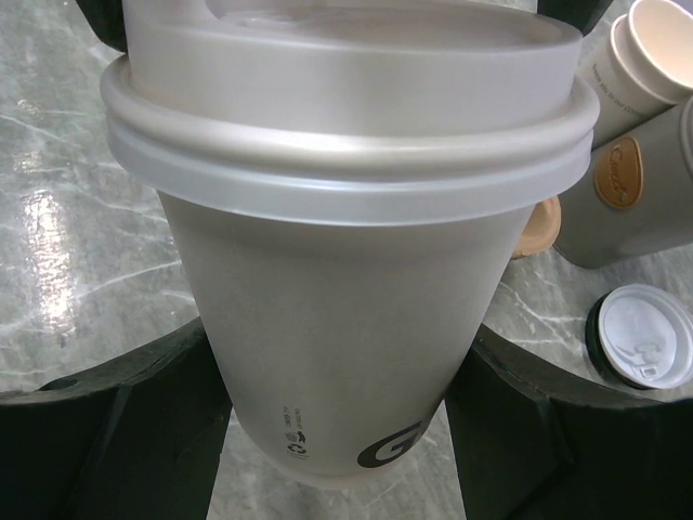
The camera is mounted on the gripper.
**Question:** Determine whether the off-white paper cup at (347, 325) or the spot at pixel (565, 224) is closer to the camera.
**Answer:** The nearer to the camera, of the off-white paper cup at (347, 325) and the spot at pixel (565, 224), is the off-white paper cup at (347, 325).

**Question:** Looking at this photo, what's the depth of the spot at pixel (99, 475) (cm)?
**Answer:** From the viewpoint of this photo, the spot at pixel (99, 475) is 6.7 cm away.

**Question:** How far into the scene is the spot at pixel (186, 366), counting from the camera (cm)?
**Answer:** Measured from the camera, the spot at pixel (186, 366) is 9.9 cm away.

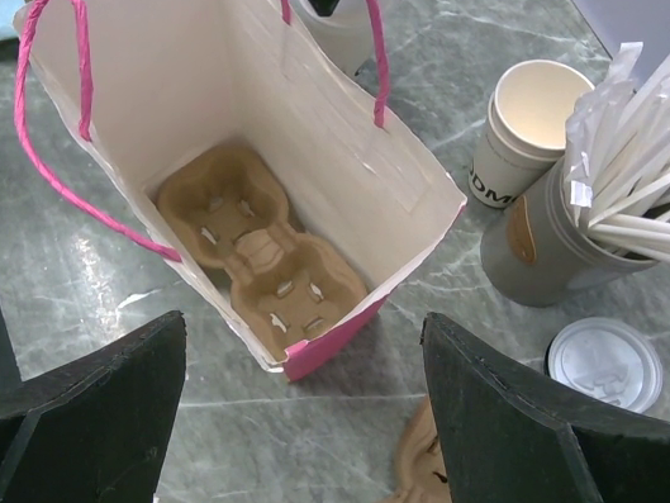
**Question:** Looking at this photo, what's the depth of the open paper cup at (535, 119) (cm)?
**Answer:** From the viewpoint of this photo, the open paper cup at (535, 119) is 40.6 cm away.

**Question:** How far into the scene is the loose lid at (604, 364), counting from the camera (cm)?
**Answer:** Measured from the camera, the loose lid at (604, 364) is 45.8 cm away.

